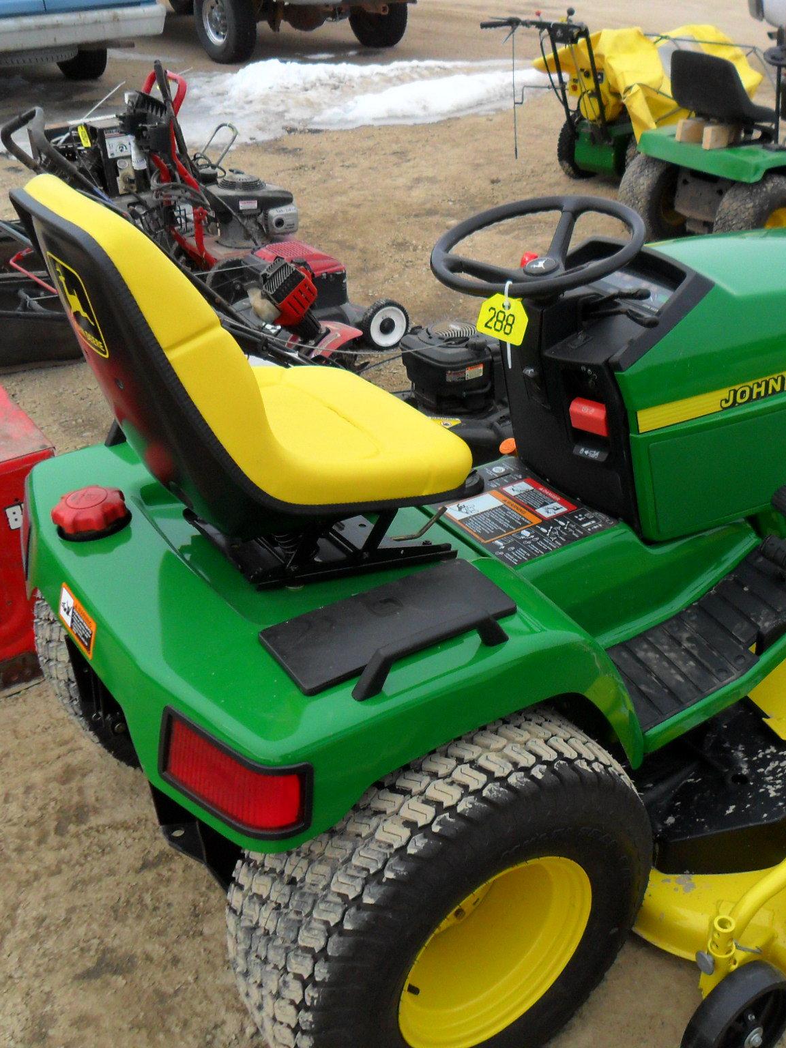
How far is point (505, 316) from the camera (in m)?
2.15
